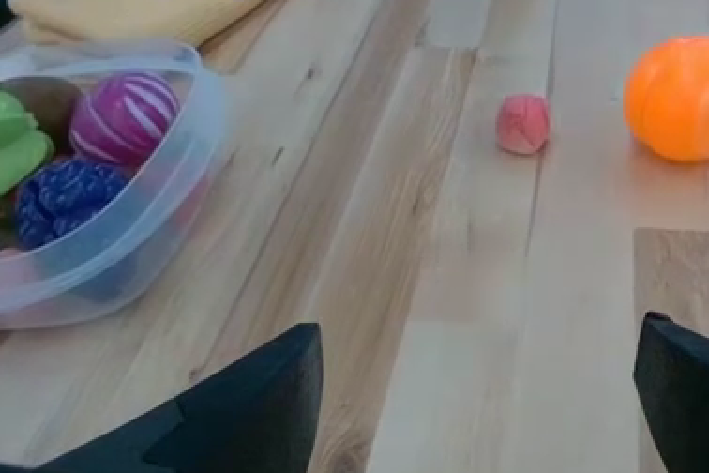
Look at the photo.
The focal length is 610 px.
Gust hitting the orange toy fruit near [694, 85] on its outward-facing side: would it move left or right in the photo?
left
If the gripper pushed the orange toy fruit near [694, 85] sideways away from itself, which way would the orange toy fruit near [694, 85] slide, right or left, from the camera's view?
right
